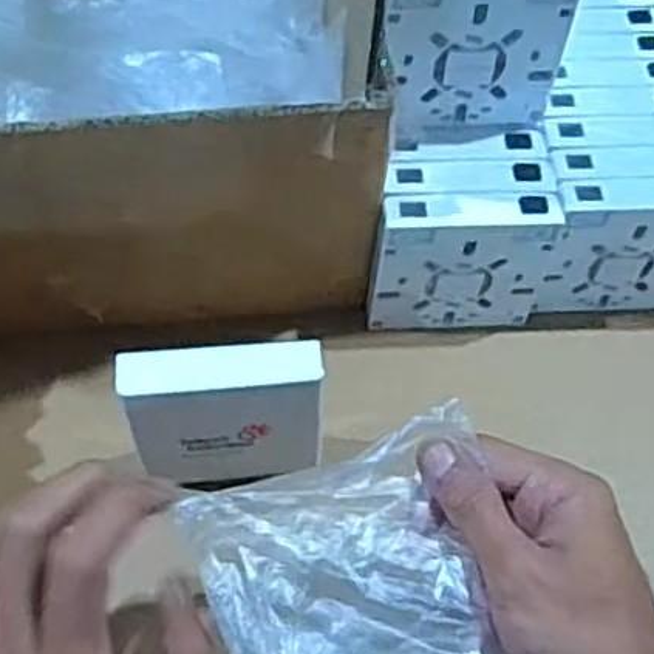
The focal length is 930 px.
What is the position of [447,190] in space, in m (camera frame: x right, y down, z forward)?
(0.058, -0.066, 0.449)

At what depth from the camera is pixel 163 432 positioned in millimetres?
417

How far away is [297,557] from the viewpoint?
0.346 metres

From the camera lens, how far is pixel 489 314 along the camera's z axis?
500 mm

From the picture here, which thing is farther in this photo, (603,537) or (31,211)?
(31,211)

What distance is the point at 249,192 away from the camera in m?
0.453

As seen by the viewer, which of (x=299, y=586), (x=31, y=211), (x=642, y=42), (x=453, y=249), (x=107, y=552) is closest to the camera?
(x=107, y=552)

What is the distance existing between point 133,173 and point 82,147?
0.093 ft

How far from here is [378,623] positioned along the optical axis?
33.7 centimetres

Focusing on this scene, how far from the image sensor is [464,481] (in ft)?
1.158

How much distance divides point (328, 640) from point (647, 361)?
25.6 centimetres

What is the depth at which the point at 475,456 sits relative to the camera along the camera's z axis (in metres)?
0.364

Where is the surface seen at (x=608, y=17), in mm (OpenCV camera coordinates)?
(158, -174, 525)

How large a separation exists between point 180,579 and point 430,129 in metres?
0.250

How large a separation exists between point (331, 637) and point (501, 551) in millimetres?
68

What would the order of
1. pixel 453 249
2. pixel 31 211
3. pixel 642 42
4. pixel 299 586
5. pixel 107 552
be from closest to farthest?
1. pixel 107 552
2. pixel 299 586
3. pixel 31 211
4. pixel 453 249
5. pixel 642 42

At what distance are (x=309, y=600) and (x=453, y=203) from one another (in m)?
0.203

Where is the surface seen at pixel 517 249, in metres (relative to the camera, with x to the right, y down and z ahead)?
(0.093, -0.038, 0.457)

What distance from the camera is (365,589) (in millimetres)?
343

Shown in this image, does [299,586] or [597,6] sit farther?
[597,6]

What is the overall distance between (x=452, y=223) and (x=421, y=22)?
0.093 m

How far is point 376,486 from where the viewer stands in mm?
365
